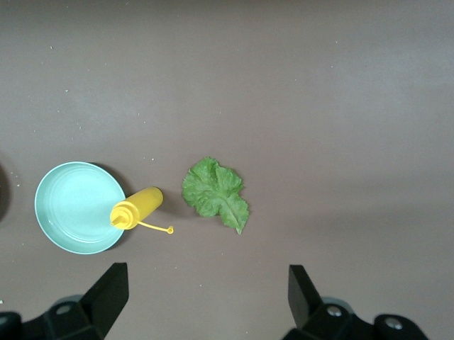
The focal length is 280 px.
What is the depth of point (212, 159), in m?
0.56
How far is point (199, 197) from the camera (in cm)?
56.4
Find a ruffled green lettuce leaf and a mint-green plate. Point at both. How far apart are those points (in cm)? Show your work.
Ruffled green lettuce leaf: pixel (215, 193), depth ≈ 55.8 cm
Mint-green plate: pixel (74, 207), depth ≈ 58.4 cm
Offset across the image ≈ 30.4 cm
Depth offset = 58.4 − 55.8 = 2.6 cm
Total distance = √(offset across the image² + depth offset²) = √(30.4² + 2.6²) = 30.5 cm
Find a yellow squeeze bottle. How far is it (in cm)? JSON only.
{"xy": [139, 207], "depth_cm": 45.4}
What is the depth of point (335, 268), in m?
0.58
